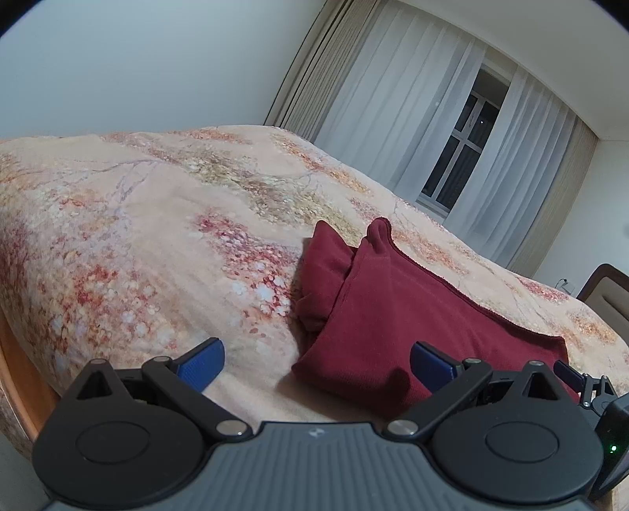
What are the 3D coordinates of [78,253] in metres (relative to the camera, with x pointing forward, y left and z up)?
(0.134, 0.145, 0.012)

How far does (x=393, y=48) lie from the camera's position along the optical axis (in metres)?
2.140

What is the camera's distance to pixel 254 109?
2.259 metres

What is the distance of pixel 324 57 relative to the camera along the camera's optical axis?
2.269 meters

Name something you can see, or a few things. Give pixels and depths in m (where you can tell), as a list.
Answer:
- bed [137, 236]: 0.171 m
- dark red garment [413, 313]

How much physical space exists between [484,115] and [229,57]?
2.938m

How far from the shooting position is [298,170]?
58.6cm

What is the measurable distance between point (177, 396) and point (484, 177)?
3044mm

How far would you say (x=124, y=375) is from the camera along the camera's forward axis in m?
0.079

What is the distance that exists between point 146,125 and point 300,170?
4.127ft

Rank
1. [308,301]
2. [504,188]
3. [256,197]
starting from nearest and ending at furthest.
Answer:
[308,301] < [256,197] < [504,188]

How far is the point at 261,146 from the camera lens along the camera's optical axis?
58.7cm

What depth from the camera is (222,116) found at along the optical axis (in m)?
1.893

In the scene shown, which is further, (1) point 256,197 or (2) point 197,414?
(1) point 256,197

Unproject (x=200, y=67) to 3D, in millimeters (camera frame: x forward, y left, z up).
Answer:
(1327, 701, 1236)

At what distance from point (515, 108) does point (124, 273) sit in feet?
10.791

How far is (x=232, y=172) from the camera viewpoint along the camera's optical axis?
0.387 meters

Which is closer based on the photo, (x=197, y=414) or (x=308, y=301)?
(x=197, y=414)
